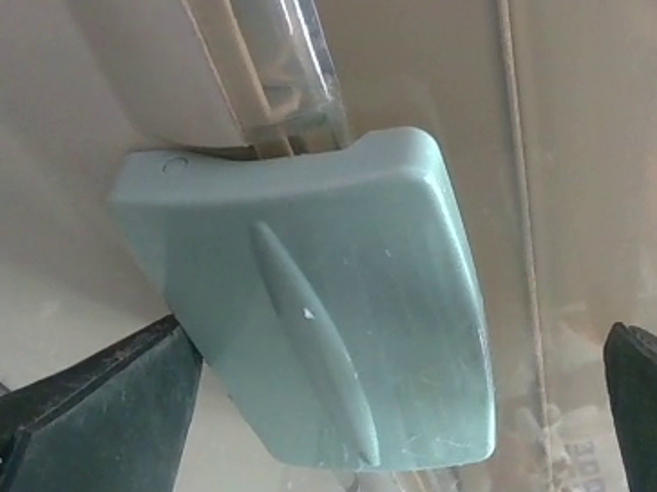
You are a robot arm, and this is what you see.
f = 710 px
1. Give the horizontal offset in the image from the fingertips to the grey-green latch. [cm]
Left 1.5 centimeters.
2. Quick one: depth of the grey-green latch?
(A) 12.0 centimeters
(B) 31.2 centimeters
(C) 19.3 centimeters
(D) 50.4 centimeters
(A)
